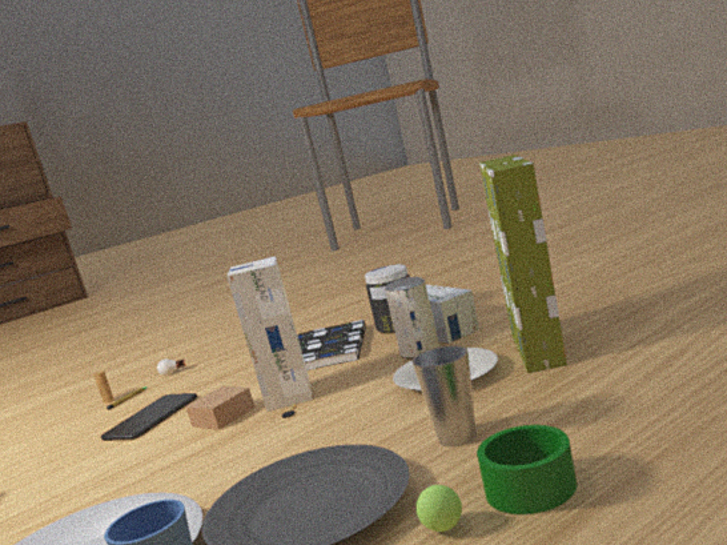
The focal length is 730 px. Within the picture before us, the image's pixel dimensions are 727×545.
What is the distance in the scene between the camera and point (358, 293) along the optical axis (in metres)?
1.726

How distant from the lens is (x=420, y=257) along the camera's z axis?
1.977 metres

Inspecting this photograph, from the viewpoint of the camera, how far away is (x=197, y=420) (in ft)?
3.599

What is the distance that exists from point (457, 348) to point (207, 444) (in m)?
0.403

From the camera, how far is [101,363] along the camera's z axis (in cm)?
164.8

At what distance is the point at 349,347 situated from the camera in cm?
126.6

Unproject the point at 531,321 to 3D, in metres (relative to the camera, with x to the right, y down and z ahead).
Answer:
(0.230, 0.067, 0.981)

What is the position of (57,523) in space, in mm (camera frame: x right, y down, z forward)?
(-349, 288, 849)

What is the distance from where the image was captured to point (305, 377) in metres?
1.094

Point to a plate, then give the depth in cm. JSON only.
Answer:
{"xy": [305, 501], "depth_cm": 78.6}

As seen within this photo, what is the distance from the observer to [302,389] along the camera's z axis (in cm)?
109.7

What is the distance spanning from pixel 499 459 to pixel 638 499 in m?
0.144

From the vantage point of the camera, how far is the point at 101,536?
2.707 ft

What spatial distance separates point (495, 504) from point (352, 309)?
932 mm
